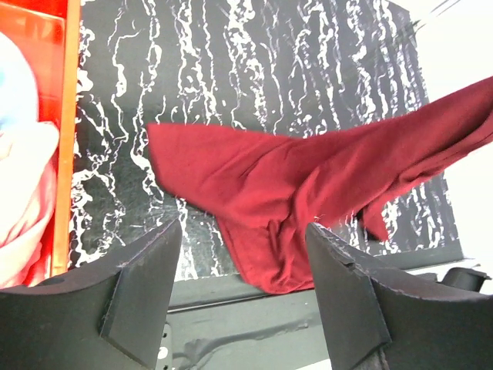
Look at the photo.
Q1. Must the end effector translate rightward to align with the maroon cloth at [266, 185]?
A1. Yep

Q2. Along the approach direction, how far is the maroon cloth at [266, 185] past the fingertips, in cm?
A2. 25.0

